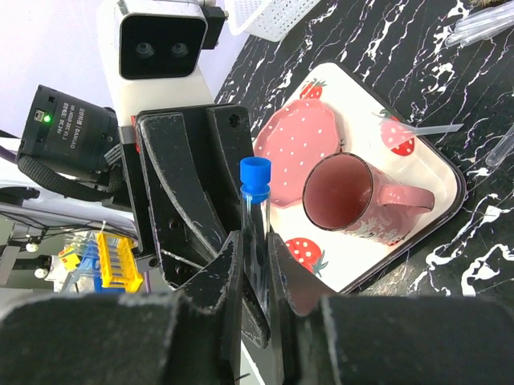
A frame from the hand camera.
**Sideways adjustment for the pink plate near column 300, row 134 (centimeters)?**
Just about 7.4 cm to the right.

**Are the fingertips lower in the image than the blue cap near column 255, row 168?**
Yes.

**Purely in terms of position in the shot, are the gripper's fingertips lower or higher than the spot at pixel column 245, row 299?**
The gripper's fingertips are higher in the shot.

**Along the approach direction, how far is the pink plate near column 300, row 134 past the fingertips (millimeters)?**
Still 354 mm.

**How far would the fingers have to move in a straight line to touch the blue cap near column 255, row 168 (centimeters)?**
4.0 cm in a straight line.

